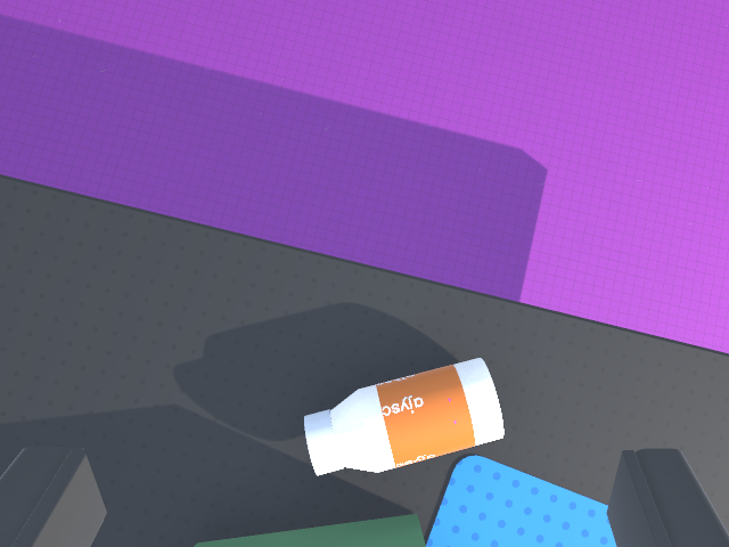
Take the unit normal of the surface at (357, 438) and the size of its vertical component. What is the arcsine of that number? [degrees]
66°
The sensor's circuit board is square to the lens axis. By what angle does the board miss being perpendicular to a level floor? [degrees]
82°
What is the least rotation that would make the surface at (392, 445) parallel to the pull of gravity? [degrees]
69°
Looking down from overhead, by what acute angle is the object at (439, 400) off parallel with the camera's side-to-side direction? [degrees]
14°
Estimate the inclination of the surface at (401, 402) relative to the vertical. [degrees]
60°
